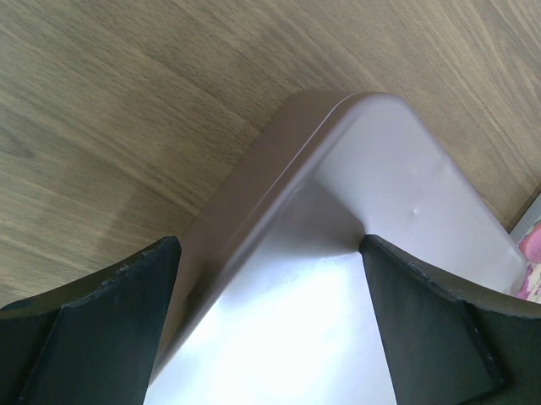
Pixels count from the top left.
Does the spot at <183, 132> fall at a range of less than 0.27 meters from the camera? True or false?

true

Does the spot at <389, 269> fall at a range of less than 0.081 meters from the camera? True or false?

false

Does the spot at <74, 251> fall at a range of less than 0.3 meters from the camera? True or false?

true

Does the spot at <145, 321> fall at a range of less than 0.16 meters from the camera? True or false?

true

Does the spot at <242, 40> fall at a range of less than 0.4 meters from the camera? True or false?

true

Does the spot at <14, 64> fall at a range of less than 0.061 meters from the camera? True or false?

false

